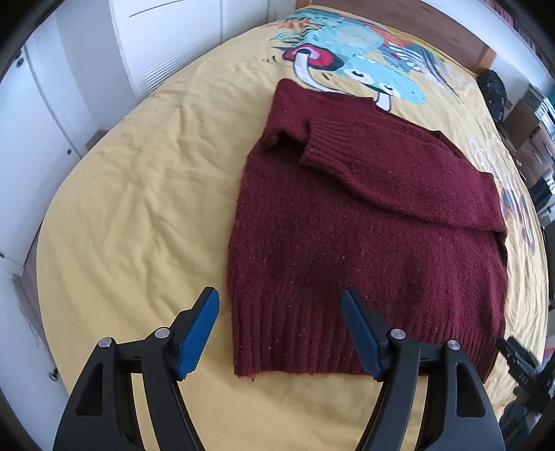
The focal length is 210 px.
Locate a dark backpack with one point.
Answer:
(494, 93)

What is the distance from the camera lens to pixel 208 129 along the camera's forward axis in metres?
0.303

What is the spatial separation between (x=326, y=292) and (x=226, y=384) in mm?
147

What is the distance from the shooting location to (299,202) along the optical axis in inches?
9.55

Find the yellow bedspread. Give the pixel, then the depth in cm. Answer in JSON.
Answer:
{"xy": [131, 215], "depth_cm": 24.0}

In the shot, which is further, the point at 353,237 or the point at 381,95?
the point at 381,95

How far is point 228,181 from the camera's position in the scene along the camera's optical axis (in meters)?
0.259

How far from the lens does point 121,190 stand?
25.6 centimetres

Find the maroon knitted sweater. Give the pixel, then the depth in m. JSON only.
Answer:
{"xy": [364, 236], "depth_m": 0.229}

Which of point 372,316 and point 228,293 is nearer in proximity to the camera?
point 372,316

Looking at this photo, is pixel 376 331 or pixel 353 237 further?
pixel 353 237

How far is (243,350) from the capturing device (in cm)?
17.7

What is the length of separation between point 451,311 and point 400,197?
0.173m

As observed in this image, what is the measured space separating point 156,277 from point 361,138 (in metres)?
0.327

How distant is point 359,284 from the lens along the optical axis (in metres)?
0.210

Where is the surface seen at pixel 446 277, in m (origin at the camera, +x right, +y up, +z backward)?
(0.227, -0.057, -0.216)

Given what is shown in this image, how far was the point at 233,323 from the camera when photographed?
0.612 feet

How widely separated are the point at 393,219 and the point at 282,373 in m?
0.223

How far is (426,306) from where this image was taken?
0.661 ft

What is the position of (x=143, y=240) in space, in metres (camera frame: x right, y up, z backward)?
(-0.170, -0.008, -0.229)
